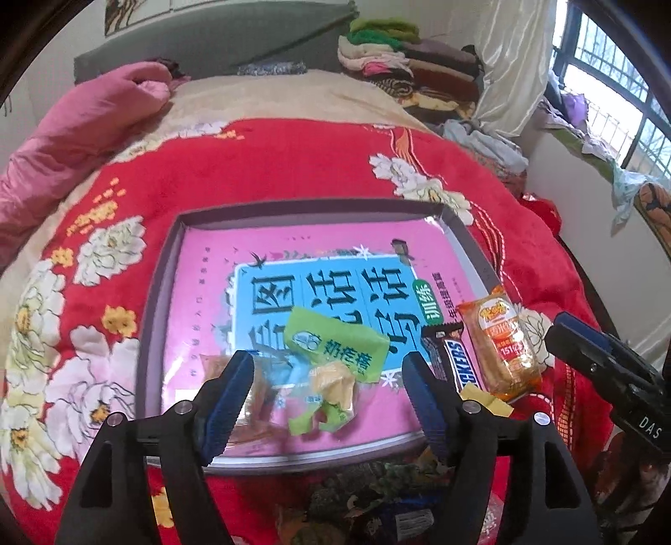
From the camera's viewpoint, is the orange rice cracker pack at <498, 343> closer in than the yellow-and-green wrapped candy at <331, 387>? No
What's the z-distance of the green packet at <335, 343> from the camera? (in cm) Approximately 17.7cm
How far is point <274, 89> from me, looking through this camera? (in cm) Approximately 76.1cm
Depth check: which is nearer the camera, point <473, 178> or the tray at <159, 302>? The tray at <159, 302>
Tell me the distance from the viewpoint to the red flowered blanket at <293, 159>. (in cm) Approximately 35.8cm
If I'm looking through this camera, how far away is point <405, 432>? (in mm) Approximately 155mm
